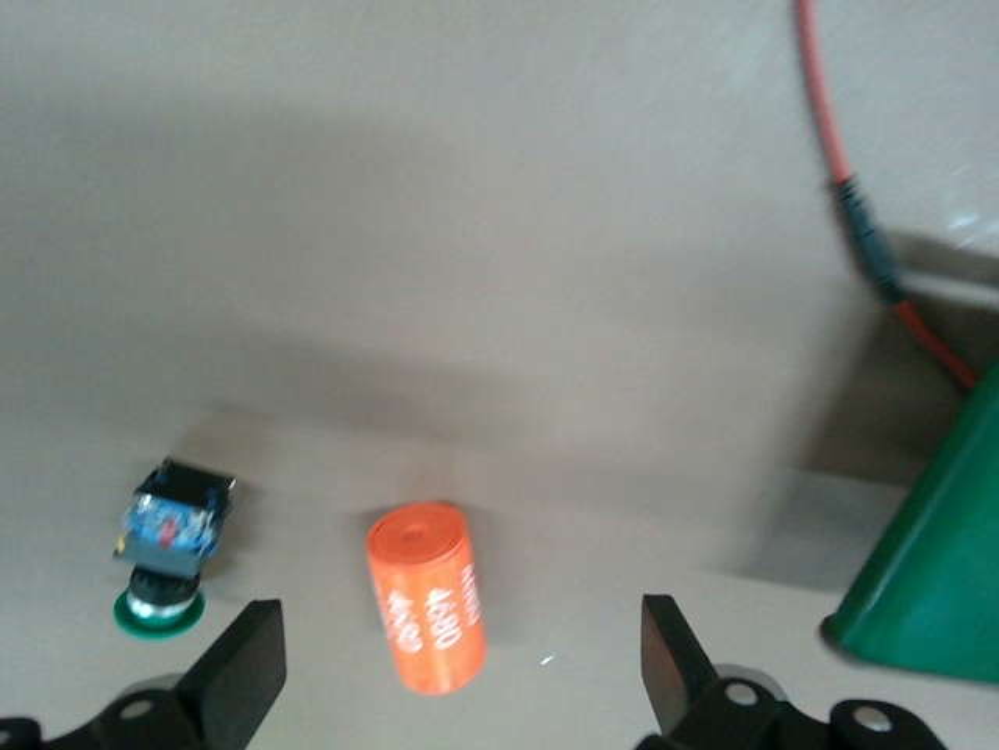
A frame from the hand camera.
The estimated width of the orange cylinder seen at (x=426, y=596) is 46 mm.
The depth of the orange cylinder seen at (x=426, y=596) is 267 mm.
